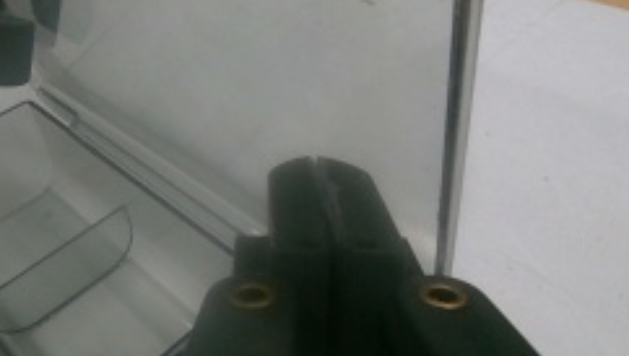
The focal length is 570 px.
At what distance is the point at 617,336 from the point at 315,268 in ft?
0.493

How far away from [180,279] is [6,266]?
7.0cm

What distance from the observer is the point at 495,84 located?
0.296 meters

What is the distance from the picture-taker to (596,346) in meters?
0.185

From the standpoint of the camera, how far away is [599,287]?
0.665ft

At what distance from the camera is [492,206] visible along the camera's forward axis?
0.232m

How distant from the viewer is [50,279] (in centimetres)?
20.4

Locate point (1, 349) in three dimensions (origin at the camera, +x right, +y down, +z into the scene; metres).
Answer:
(-0.106, 0.058, 0.182)

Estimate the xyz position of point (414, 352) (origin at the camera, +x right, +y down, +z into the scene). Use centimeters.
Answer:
(1.1, 2.0, 6.5)

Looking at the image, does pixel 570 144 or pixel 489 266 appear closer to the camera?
pixel 489 266

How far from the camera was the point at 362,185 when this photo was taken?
9.4cm

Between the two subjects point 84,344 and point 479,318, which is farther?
point 84,344

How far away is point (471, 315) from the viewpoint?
0.068m

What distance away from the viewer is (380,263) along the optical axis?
0.077 m

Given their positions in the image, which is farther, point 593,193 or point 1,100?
point 1,100

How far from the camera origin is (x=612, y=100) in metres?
0.285

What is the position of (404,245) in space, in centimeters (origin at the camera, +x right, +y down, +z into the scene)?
(1.3, 1.0, 8.1)

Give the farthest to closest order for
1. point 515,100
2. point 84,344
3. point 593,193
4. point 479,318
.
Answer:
point 515,100 → point 593,193 → point 84,344 → point 479,318

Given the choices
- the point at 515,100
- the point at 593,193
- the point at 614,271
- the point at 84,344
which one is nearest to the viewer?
the point at 84,344

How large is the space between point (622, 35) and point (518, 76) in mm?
78

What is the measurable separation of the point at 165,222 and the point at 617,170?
19.0cm

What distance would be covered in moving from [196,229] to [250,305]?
0.157 m

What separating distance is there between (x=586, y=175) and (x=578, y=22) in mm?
138
